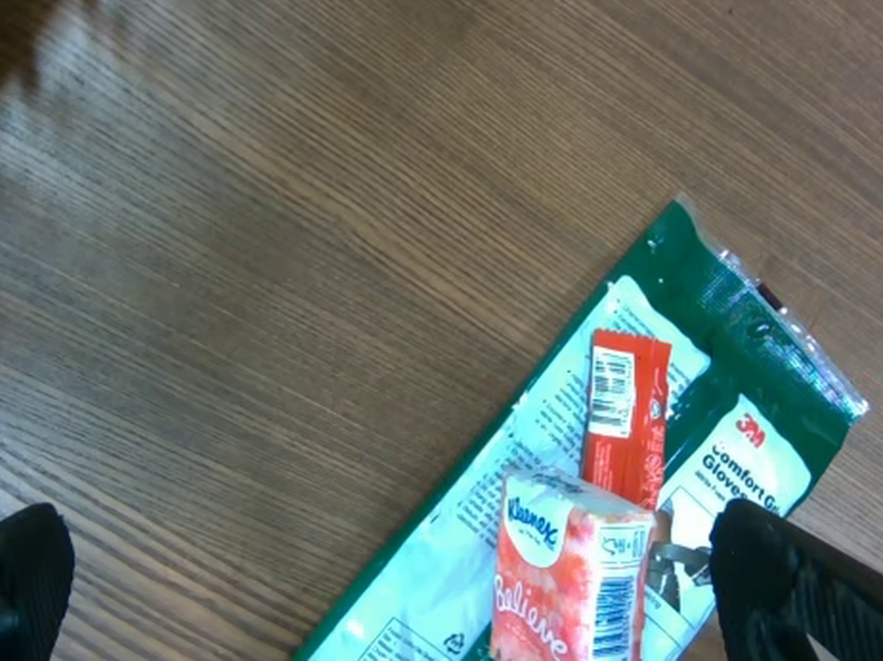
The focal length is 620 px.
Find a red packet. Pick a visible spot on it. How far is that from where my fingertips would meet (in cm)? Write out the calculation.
Where the fingertips would meet: at (389, 538), depth: about 9.5 cm
Red packet: at (629, 390), depth: about 23.3 cm
Ahead = object depth - fingertip depth = 23.3 - 9.5 = 13.8 cm
Right of the fingertips: about 8.9 cm
Down from the fingertips: about -0.7 cm
Total distance = sqrt(ahead^2 + right^2 + down^2) = sqrt(13.8^2 + 8.9^2 + (-0.7)^2) = 16.4 cm
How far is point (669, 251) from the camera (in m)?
0.258
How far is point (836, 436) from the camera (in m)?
0.275
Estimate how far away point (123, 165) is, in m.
0.217
